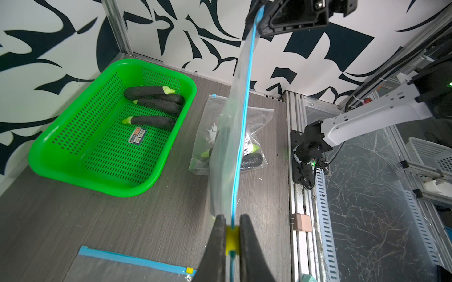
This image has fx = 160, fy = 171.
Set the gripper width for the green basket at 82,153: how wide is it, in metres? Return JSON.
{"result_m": 0.254}
